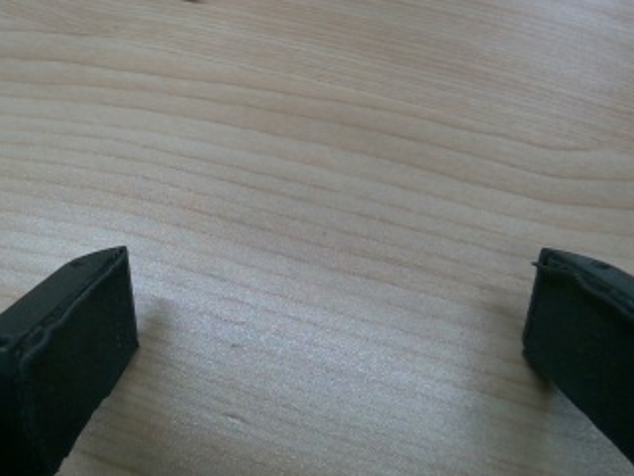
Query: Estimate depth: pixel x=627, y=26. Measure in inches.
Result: Approximately 6.0 in.
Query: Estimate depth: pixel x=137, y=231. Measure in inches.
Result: Approximately 4.3 in.
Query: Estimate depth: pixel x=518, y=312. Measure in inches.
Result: Approximately 4.2 in.
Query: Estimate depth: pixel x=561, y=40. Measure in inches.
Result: Approximately 5.8 in.
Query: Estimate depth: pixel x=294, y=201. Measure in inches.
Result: Approximately 4.6 in.
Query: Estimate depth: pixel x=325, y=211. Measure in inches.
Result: Approximately 4.6 in.
